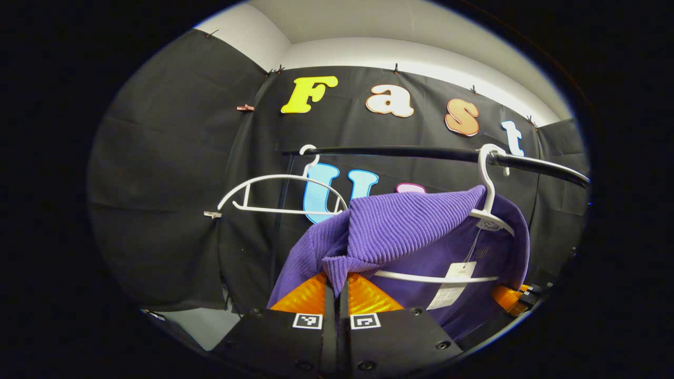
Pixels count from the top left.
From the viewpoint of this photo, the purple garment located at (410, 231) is 0.116 metres away.
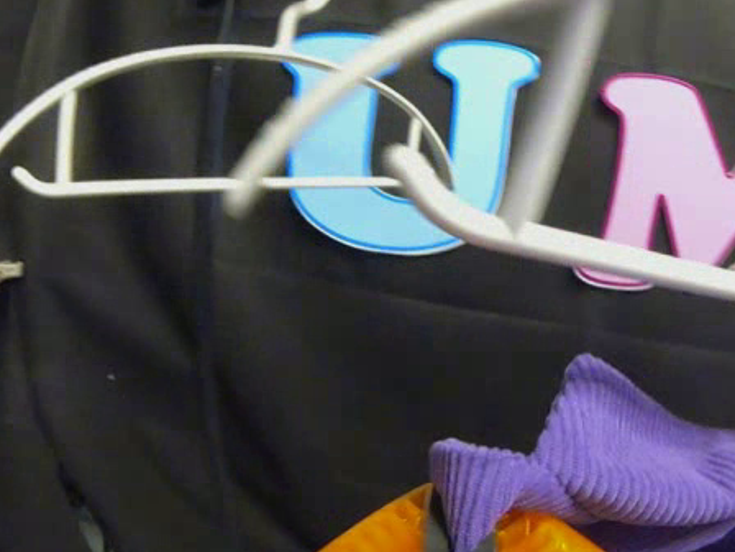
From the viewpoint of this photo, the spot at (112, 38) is 0.683 metres away.
